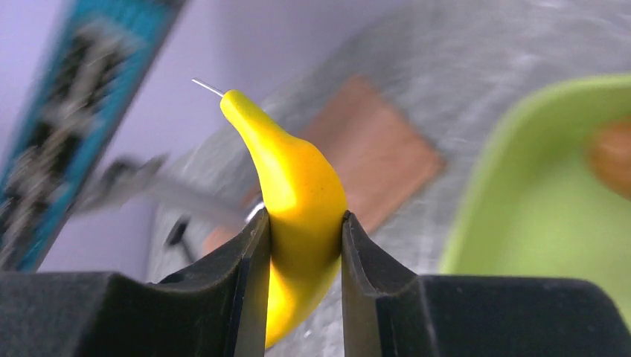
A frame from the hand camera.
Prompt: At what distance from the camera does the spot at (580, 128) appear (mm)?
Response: 265

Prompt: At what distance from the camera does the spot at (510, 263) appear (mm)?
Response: 302

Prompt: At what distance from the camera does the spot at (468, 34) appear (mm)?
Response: 407

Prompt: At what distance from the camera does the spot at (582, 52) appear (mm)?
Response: 318

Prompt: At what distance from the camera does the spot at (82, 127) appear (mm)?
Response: 216

